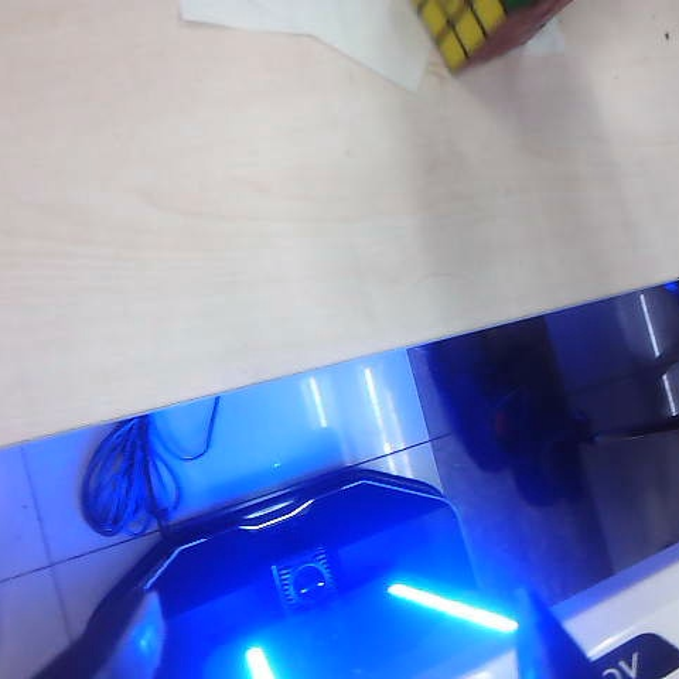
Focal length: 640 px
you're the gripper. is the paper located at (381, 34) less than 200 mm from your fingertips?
no
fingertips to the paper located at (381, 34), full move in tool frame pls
left: 1 mm, up: 57 mm, forward: 301 mm
